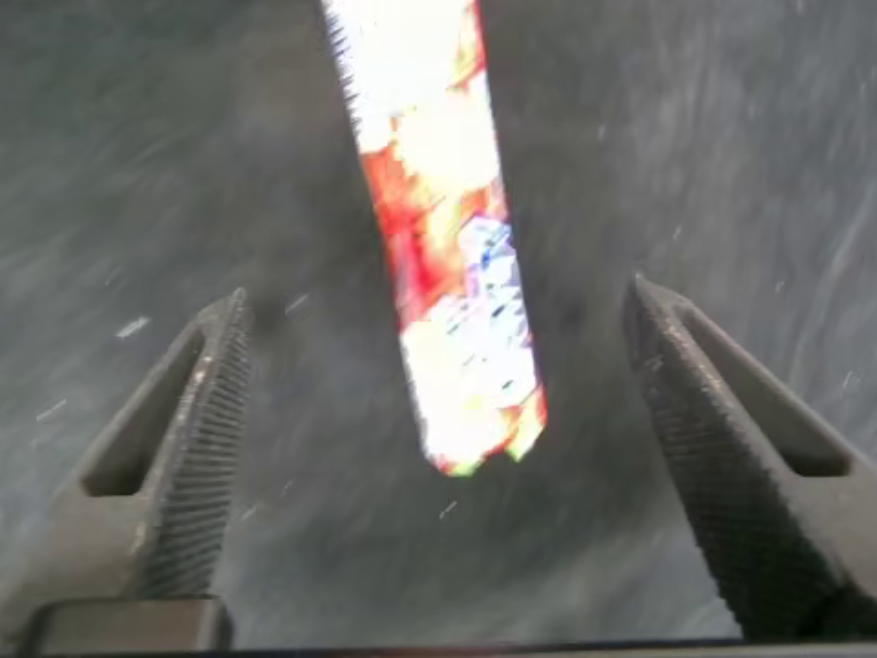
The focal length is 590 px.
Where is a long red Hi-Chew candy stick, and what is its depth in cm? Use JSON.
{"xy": [408, 42], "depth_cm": 13.2}
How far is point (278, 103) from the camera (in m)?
0.14
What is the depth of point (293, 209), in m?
0.14
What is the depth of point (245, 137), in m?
0.14
